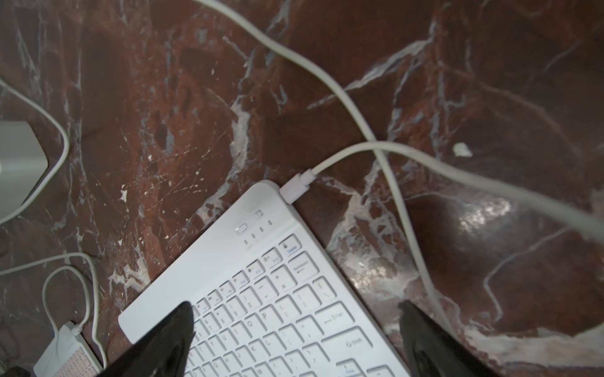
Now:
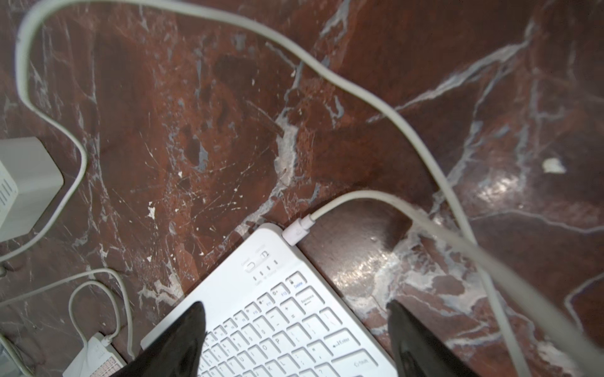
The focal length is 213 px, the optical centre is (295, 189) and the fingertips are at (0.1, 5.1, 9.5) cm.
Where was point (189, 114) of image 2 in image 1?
[158, 101]
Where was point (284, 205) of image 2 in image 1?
[238, 187]
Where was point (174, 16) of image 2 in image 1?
[149, 13]
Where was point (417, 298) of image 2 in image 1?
[356, 281]
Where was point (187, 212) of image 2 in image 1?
[155, 195]
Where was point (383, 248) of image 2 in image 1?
[325, 229]
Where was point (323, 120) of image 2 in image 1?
[271, 106]
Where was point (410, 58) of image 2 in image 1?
[339, 51]
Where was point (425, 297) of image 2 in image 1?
[363, 279]
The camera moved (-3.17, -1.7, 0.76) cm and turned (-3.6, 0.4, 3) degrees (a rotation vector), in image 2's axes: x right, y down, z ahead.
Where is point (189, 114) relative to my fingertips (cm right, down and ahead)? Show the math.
Match in image 1: (158, 101)
Lens distortion: small
Corrected for the turn = (158, 101) rotated by (3.6, -0.4, -3) degrees = (147, 92)
Parallax in x = 147 - 189 = -42 px
Pixels from centre = 147 - 295 = -148 px
Depth = (focal length × move right - pixels from centre × move ahead) / parallax = (213 × (-3.17) - (-148) × 0.76) / (-42) = (-675.21 - (-112.48)) / (-42) = -562.73 / (-42) = 13.4 cm
Right of the camera ≈ -6.7 cm
Down from the camera ≈ -4.4 cm
From the fingertips = (right, down, depth) - fingertips = (-6.7, -4.4, 13.4) - (0.1, 5.1, 9.5) = (-6.8, -9.5, 3.9) cm
Between the fingers? no
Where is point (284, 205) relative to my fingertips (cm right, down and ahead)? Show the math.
Match in image 1: (238, 187)
Lens distortion: small
Corrected for the turn = (238, 187) rotated by (3.6, -0.4, -3) degrees = (236, 177)
Parallax in x = 236 - 284 = -48 px
Pixels from centre = 236 - 295 = -59 px
Depth = (focal length × move right - pixels from centre × move ahead) / parallax = (213 × (-3.17) - (-59) × 0.76) / (-48) = (-675.21 - (-44.84)) / (-48) = -630.37 / (-48) = 13.1 cm
Right of the camera = (x - centre x) × depth / focal length = (284 - 295) × 13.1 / 213 = -0.7 cm
Down from the camera = (y - centre y) × depth / focal length = (205 - 189) × 13.1 / 213 = 1.0 cm
From the fingertips = (right, down, depth) - fingertips = (-0.7, 1.0, 13.1) - (0.1, 5.1, 9.5) = (-0.8, -4.1, 3.6) cm
Between the fingers? no
